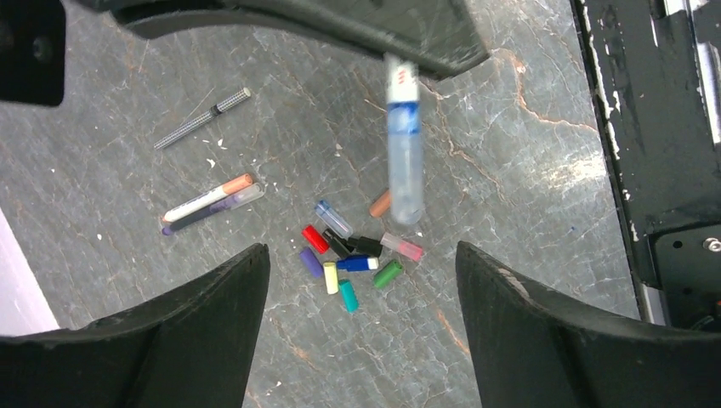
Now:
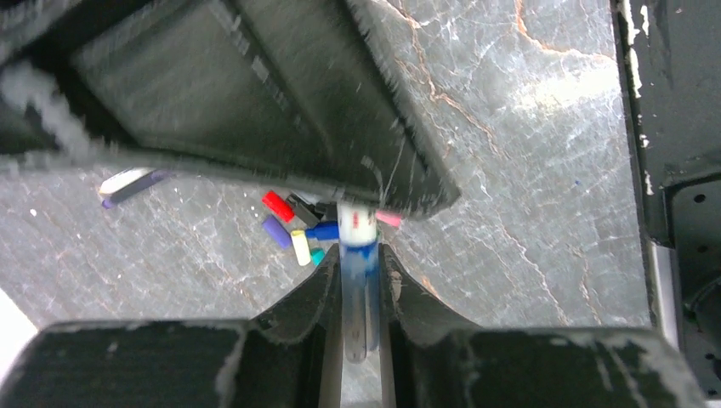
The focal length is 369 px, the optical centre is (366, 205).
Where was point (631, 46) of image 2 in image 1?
[608, 119]
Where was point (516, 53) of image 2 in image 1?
[518, 121]
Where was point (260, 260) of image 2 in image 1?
[292, 289]
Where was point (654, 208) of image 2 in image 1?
[641, 253]
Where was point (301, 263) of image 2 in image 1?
[329, 292]
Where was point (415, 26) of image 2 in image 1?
[439, 98]
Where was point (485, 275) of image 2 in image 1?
hidden
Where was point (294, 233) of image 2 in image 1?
[326, 264]
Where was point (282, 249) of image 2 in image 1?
[314, 279]
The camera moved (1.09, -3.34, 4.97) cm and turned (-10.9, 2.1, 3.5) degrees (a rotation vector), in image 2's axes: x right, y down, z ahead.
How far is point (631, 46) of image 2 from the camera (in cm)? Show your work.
Match in image 1: (608, 119)
Lens distortion: small
Without the rotation = (608, 119) rotated by (10.9, -2.1, -3.5) degrees = (597, 28)
Shift in x = 597 - 631 = -34 px
Pixels from centre = 597 - 366 = 231 px
Depth = (focal length * move right - pixels from centre * move ahead) / shift = (369 * 1.09 - 231 * 4.97) / (-34) = (402.21 - 1148.07) / (-34) = -745.86 / (-34) = 21.9 cm
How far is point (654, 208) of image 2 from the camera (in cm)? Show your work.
Match in image 1: (641, 253)
Lens distortion: small
Without the rotation = (641, 253) rotated by (10.9, -2.1, -3.5) degrees = (620, 166)
Shift in y = 166 - 208 = -42 px
Pixels from centre = 166 - 205 = -39 px
Depth = (focal length * move down - pixels from centre * move ahead) / shift = (369 * (-3.34) - (-39) * 4.97) / (-42) = (-1232.46 - (-193.83)) / (-42) = -1038.63 / (-42) = 24.7 cm
